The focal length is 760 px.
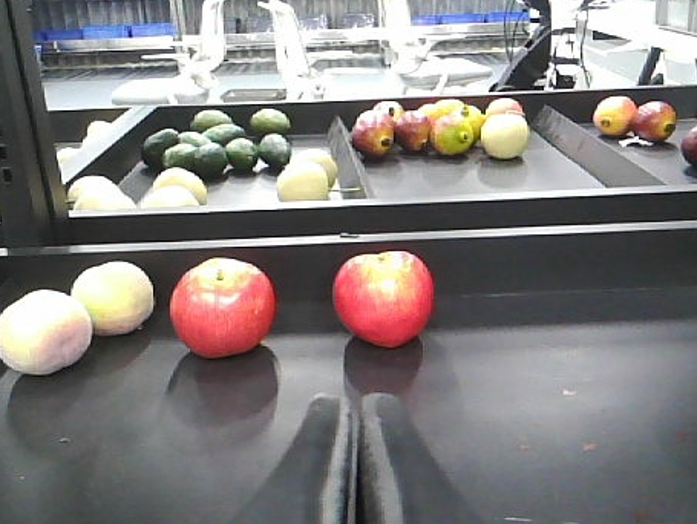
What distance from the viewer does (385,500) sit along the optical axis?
0.283ft

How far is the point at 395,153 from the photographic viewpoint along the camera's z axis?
1444 millimetres

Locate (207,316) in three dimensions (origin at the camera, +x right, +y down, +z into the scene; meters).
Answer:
(-0.129, 0.050, 0.694)

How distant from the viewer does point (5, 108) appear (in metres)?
0.80

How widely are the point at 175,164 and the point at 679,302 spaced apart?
0.84 metres

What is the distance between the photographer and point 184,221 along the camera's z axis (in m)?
0.93

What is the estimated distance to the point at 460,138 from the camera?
54.39 inches

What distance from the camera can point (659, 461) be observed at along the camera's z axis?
560 mm

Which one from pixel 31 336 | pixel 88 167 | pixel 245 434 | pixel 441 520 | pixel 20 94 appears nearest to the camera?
pixel 441 520

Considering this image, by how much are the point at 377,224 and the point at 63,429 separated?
446 mm

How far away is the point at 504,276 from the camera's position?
84.4 centimetres

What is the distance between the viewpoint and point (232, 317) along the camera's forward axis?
2.289 ft

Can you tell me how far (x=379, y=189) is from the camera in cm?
122.3

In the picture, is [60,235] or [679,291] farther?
[60,235]

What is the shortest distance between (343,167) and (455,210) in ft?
1.27

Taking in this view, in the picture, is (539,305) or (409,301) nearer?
(409,301)

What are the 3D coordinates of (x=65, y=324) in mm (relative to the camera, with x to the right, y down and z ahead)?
(-260, 57, 701)

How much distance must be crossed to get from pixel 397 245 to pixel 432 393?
8.18 inches

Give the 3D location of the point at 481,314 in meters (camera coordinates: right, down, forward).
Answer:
(0.141, 0.057, 0.806)

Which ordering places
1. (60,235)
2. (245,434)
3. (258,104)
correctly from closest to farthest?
(245,434) < (60,235) < (258,104)

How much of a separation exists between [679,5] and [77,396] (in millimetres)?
2432

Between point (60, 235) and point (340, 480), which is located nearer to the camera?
point (340, 480)

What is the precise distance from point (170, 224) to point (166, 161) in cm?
42.1
